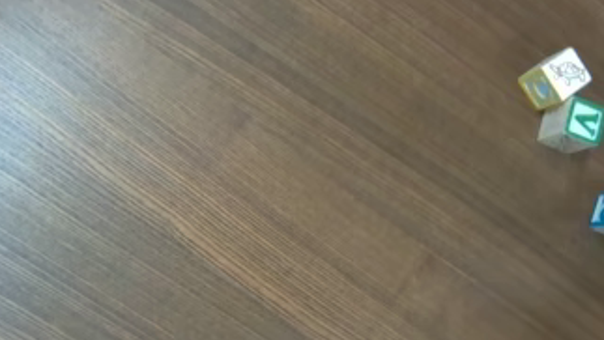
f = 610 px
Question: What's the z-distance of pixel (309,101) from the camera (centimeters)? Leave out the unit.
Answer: 45.6

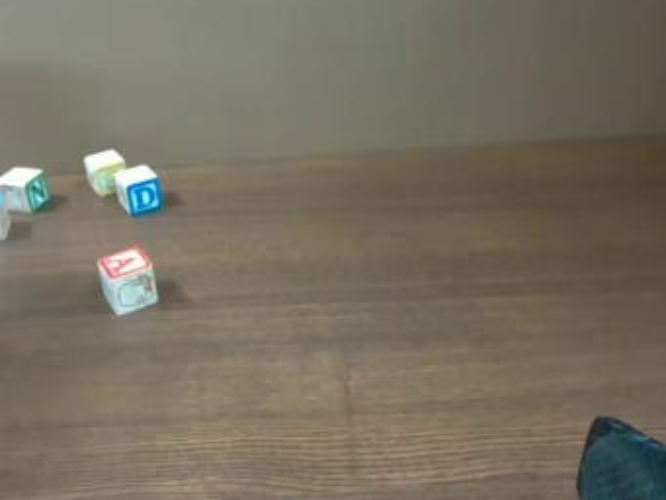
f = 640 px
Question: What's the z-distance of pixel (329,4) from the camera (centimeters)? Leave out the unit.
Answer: 56.2

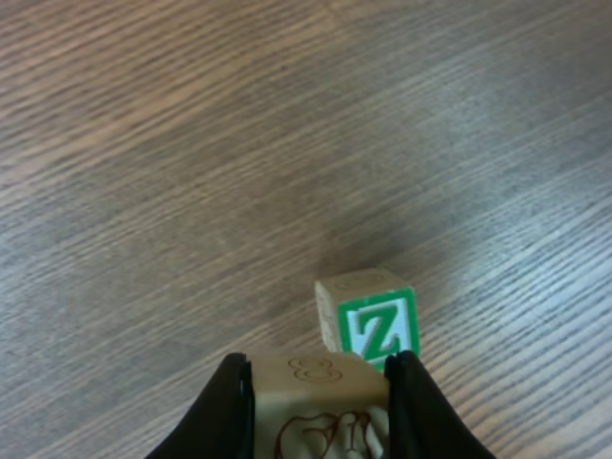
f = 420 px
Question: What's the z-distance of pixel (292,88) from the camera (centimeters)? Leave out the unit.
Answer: 15.8

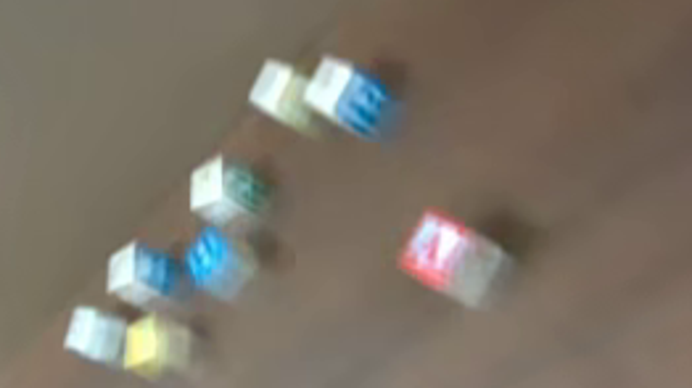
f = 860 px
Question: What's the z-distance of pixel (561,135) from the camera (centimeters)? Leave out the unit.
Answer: 42.5

